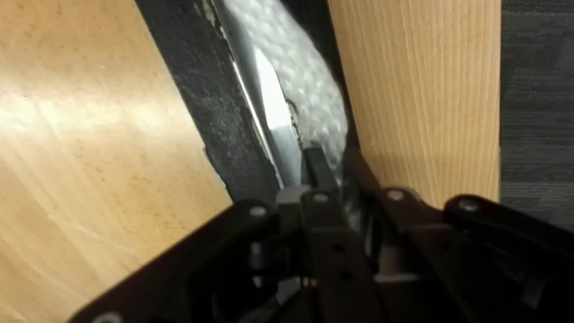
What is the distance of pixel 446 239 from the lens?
0.10m

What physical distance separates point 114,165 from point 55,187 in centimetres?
4.5

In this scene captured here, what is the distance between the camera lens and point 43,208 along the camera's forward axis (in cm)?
28.1

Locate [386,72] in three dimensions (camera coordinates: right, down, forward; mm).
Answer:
(54, -49, 236)

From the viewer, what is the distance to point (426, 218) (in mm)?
116

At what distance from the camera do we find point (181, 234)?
30.1 cm

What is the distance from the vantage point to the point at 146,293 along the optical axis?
3.32 inches

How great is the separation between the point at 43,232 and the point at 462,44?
293 millimetres

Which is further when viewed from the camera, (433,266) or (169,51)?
(169,51)

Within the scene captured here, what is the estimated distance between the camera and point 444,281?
8.4 cm

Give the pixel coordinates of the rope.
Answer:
(282, 41)

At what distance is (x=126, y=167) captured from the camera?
0.27 meters

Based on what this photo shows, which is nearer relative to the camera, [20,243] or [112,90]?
[112,90]

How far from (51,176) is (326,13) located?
0.20 m

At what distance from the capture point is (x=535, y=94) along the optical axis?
51.09 inches

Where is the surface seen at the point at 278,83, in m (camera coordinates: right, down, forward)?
(-0.003, -0.032, 0.175)

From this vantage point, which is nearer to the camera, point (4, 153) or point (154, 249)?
point (4, 153)

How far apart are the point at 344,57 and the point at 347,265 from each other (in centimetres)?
16.2
